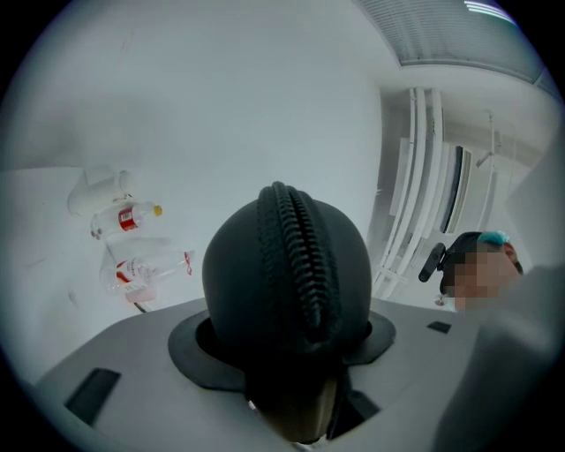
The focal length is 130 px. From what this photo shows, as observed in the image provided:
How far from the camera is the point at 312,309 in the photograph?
0.225 feet

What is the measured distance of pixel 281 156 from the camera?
508 millimetres

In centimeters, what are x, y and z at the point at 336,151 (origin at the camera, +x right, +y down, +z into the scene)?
(31.6, -44.0, 69.5)

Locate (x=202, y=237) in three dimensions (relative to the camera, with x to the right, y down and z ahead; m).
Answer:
(-0.286, 0.043, 0.431)

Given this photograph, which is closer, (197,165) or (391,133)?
(197,165)

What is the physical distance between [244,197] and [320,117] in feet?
1.814

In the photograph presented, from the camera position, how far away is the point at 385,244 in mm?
1634

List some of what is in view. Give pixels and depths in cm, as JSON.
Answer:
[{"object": "zipper", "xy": [296, 257], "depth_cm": 7.7}]

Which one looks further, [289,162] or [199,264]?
[289,162]

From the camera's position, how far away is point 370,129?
867 millimetres

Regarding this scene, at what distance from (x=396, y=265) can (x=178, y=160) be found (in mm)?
2141

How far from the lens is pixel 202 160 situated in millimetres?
351

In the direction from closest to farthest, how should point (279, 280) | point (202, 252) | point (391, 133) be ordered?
1. point (279, 280)
2. point (202, 252)
3. point (391, 133)

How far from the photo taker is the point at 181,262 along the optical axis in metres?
0.390

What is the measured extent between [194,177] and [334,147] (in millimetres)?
715

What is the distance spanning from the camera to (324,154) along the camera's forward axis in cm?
64.7

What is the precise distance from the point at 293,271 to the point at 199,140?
457 mm

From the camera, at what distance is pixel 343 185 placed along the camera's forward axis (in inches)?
33.11
